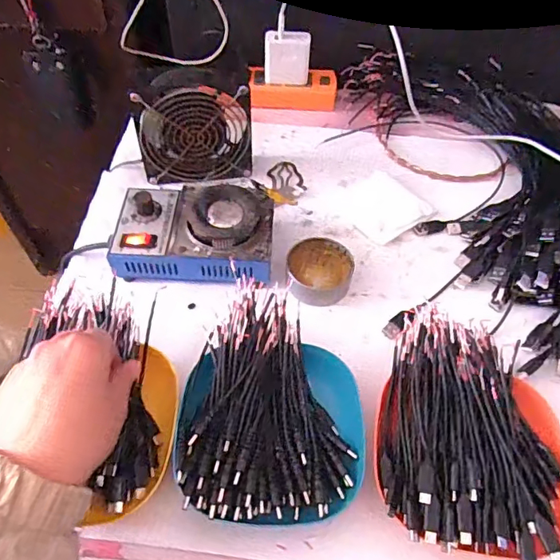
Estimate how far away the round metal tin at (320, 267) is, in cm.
49.1
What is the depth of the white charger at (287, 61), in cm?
63.2
